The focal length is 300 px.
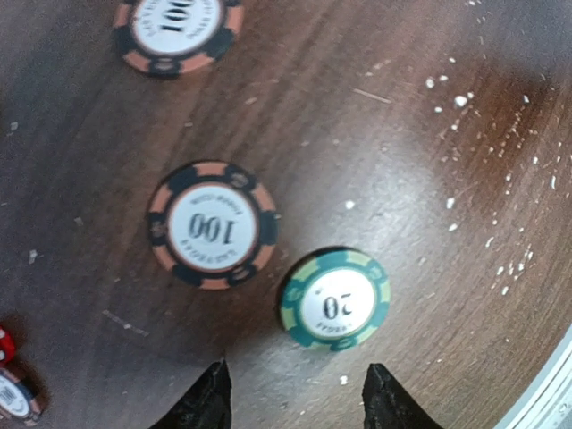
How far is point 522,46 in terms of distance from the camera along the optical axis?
9.8 cm

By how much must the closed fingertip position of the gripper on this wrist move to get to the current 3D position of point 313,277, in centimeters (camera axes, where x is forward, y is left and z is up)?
(0.6, -0.5, 3.5)

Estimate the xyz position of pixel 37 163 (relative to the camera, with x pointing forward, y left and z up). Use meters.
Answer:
(0.076, 0.088, 0.021)

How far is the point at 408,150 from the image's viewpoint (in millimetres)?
98

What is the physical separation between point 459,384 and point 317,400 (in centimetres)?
8.1

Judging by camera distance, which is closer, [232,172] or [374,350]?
[232,172]

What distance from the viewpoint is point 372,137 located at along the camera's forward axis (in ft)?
0.310

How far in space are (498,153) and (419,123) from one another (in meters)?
0.043

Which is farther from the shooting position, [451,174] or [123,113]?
[451,174]

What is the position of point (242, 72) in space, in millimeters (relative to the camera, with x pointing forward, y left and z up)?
(84, 16, 46)

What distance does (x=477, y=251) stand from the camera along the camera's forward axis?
112 millimetres

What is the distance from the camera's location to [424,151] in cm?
9.9

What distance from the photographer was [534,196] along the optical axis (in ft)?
0.370

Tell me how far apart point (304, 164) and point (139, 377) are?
0.334 ft

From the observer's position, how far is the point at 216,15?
0.073m

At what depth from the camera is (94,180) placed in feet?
0.268

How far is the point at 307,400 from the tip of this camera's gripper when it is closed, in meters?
0.029

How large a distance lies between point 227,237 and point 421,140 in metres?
0.074

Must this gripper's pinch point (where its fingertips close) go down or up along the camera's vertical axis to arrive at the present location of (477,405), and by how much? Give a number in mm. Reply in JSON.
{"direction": "down", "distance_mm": 58}

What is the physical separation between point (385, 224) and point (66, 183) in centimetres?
11.0

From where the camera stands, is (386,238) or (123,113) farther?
(386,238)

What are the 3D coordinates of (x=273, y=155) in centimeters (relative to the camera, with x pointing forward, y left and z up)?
(9.0, 0.6, 2.1)

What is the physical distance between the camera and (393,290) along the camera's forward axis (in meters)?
0.107

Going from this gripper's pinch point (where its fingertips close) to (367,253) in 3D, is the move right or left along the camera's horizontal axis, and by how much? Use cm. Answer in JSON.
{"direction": "right", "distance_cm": 2.4}

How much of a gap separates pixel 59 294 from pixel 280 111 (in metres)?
0.102
